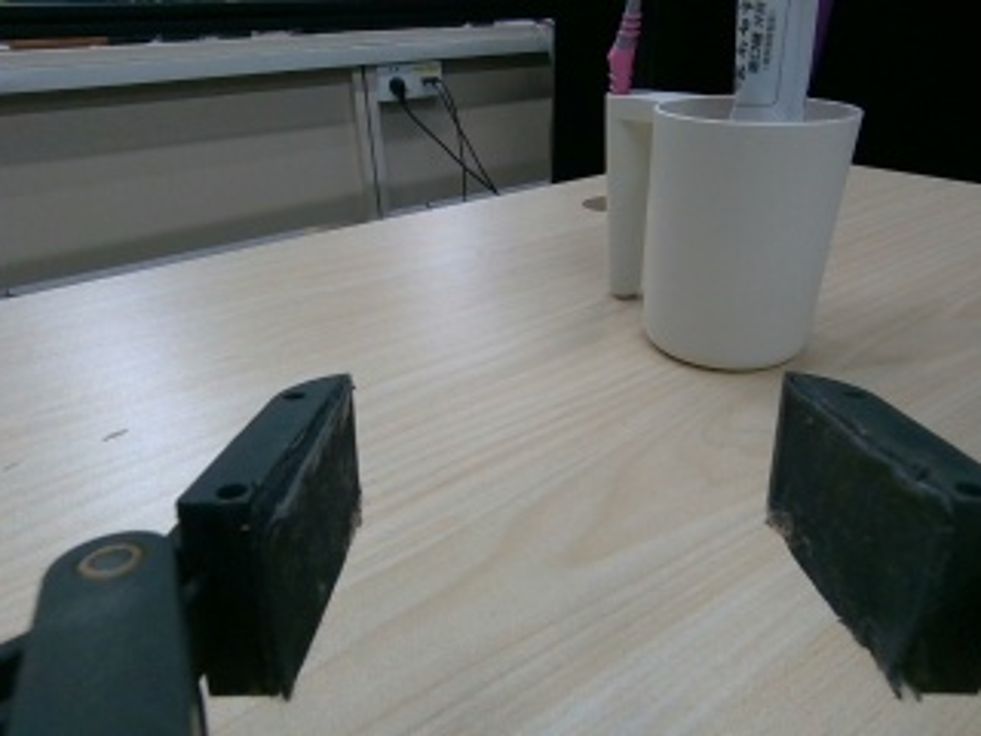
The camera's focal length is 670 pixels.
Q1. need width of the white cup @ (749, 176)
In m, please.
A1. Something like 0.069m.

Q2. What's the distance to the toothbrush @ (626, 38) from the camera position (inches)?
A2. It's 11.5in away.

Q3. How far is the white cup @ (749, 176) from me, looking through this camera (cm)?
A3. The depth is 23.1cm.

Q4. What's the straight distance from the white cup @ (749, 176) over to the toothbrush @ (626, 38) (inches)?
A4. Best guess: 4.1in.

